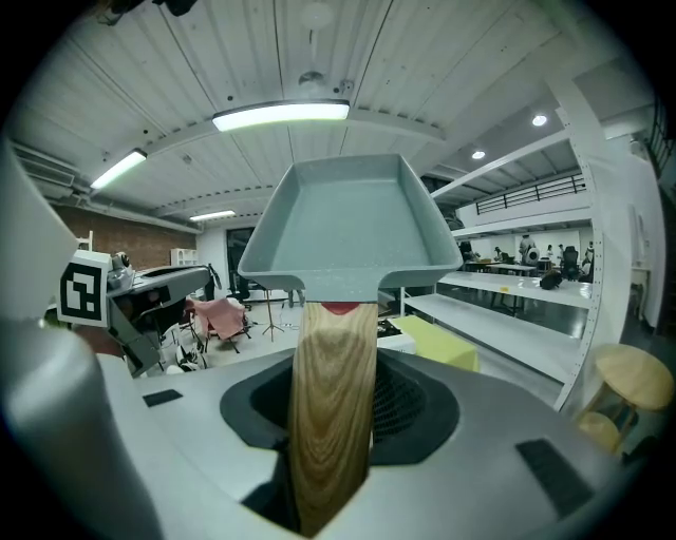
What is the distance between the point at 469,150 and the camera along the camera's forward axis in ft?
13.22

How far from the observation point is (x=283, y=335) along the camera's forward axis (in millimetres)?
2576

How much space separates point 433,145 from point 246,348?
4009 millimetres

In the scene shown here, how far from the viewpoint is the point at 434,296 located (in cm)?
202.8

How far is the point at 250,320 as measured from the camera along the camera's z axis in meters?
3.25

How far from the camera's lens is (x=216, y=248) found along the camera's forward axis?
4560 mm

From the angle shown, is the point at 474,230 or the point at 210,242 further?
the point at 210,242

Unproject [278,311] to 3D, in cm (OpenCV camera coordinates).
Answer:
(-155.7, 107.5, 387.9)

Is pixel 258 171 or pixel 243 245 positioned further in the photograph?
pixel 243 245

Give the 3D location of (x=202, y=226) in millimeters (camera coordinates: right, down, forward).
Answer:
(-4554, -1455, 4266)

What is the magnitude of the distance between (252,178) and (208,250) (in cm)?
355.5

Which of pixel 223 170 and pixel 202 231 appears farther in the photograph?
pixel 202 231

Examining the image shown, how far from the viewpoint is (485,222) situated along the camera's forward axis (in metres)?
5.49

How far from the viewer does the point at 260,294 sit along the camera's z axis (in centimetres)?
488.4

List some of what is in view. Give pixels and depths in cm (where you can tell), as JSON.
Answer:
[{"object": "yellow table", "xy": [444, 343], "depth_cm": 73.9}, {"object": "pan", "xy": [343, 227]}, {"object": "wooden handle", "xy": [333, 423]}]

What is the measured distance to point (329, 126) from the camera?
1533 mm

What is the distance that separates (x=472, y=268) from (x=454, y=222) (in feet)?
9.95

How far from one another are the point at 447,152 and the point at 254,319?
4675mm
